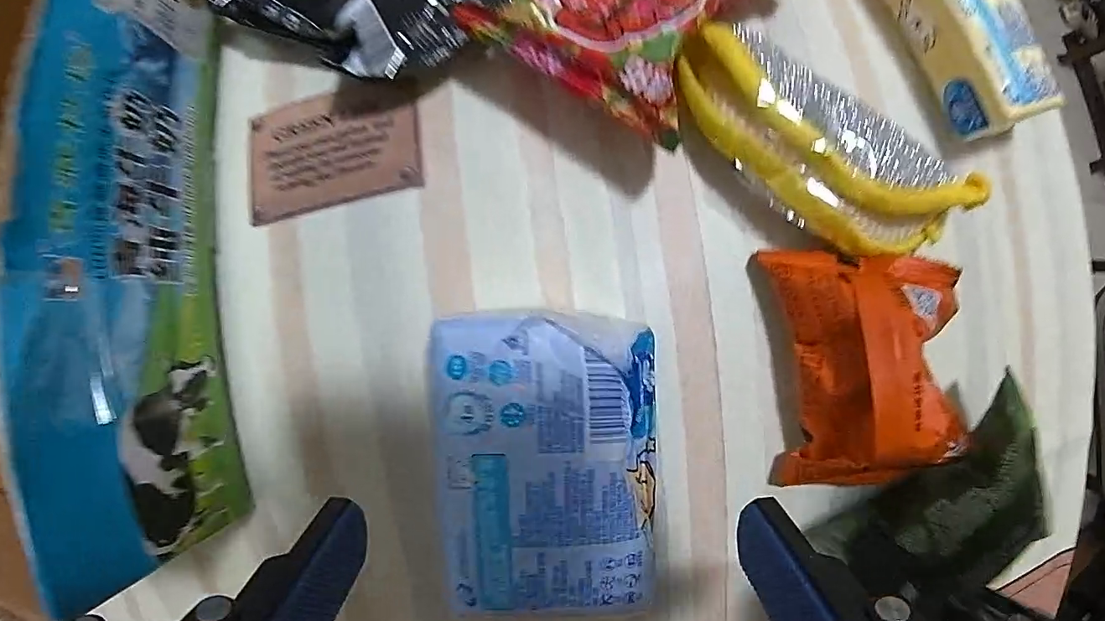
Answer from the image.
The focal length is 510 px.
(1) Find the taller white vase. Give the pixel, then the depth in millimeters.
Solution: not found
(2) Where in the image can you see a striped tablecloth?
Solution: (x=547, y=225)
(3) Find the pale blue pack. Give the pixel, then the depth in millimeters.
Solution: (x=547, y=459), 149 mm
